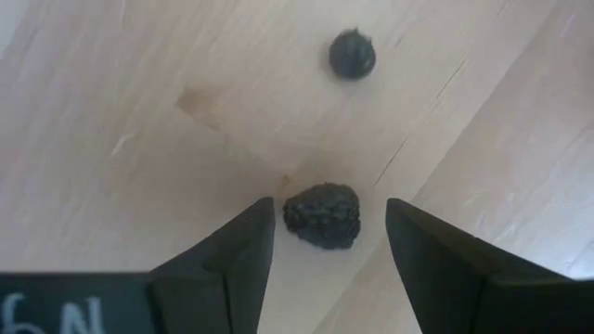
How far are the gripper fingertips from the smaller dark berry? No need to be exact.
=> Distance is 2 inches.
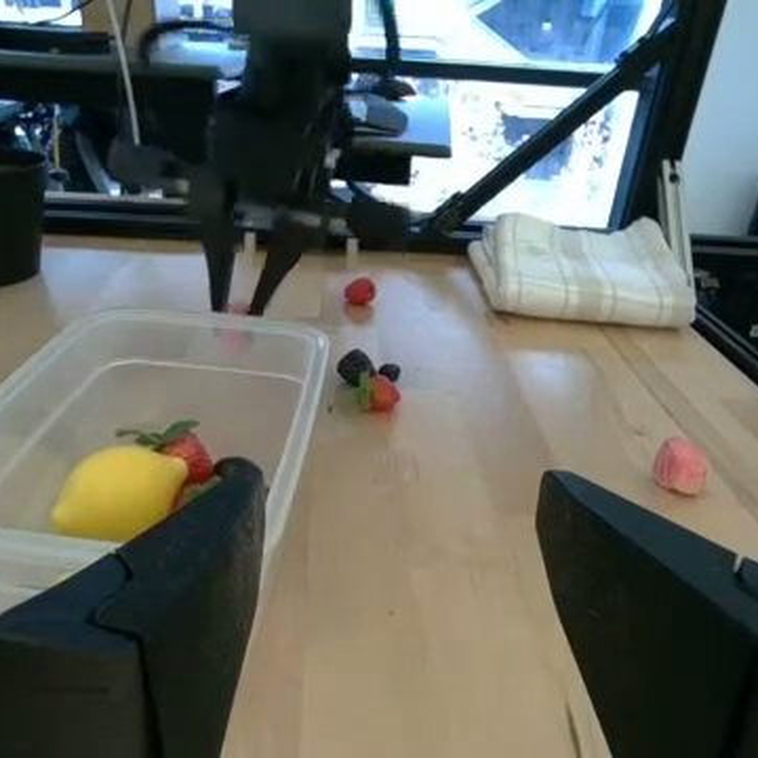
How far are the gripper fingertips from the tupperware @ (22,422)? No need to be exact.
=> Distance is 9 inches.
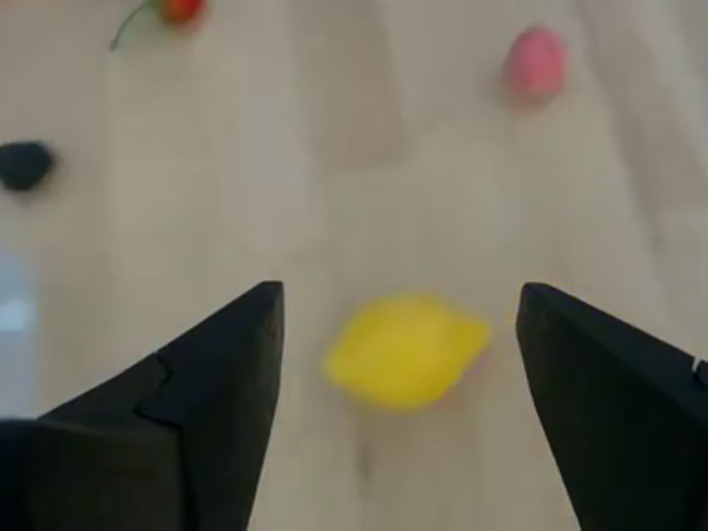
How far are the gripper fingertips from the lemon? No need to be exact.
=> Distance is 4 inches.
